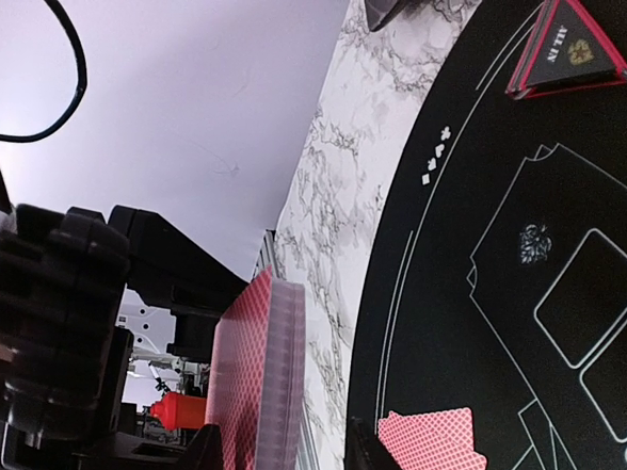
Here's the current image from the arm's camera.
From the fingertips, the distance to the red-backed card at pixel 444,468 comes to 12.2 cm.
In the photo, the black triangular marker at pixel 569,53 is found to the right of the gripper.
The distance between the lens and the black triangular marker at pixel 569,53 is 10.7 cm.
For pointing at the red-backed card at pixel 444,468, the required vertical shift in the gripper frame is down.
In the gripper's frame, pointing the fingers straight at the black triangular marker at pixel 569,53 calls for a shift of 12.4 cm right and 11.8 cm up.
